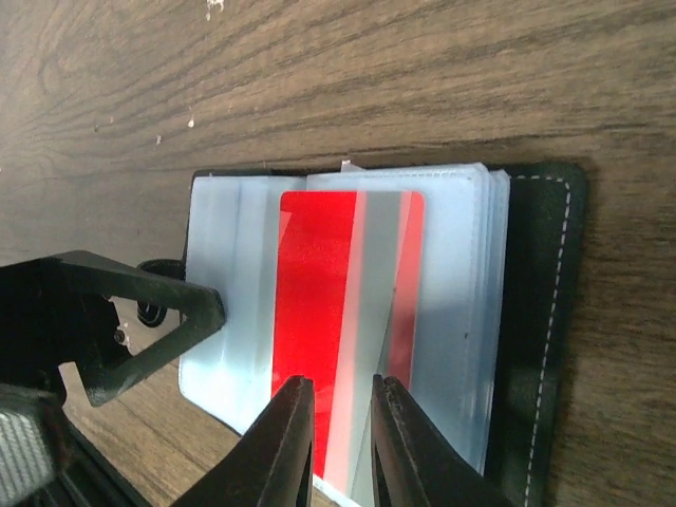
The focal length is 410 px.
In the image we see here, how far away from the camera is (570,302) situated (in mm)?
87

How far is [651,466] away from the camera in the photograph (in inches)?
3.16

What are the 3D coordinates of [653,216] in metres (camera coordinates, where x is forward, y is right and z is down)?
(0.080, 0.062, -0.007)

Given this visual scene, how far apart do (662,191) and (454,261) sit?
0.042m

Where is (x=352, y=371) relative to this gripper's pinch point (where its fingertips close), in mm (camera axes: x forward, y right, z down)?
(17, 3, -2)

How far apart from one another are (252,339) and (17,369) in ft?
0.331

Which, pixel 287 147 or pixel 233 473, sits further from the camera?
pixel 287 147

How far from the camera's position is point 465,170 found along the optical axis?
0.091 m

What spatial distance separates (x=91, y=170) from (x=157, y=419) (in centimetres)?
17.6

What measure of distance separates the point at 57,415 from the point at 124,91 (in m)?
0.224

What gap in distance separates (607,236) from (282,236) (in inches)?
3.45

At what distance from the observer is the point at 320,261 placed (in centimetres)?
12.0

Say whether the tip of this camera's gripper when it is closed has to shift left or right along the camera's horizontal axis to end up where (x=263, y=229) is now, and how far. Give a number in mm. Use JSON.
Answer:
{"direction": "left", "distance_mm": 27}

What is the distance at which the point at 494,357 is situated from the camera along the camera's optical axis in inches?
3.58

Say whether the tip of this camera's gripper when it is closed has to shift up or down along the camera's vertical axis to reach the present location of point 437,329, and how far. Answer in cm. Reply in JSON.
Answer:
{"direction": "up", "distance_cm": 1.7}

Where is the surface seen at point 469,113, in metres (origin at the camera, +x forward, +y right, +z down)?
(0.105, 0.034, -0.036)

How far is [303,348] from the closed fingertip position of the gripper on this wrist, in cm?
3.3

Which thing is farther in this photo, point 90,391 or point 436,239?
point 90,391

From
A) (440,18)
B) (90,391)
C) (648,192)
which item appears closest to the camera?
(648,192)

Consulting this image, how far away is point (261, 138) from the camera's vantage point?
0.160 metres

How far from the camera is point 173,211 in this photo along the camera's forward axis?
20.5 cm

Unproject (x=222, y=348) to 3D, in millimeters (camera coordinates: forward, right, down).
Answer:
(159, -44, 37)

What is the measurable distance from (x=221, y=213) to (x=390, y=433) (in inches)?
4.50

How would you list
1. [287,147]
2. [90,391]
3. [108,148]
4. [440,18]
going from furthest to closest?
[108,148] > [90,391] > [287,147] > [440,18]

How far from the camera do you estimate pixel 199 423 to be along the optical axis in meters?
0.189

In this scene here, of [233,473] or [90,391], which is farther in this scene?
[90,391]

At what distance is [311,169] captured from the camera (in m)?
0.142
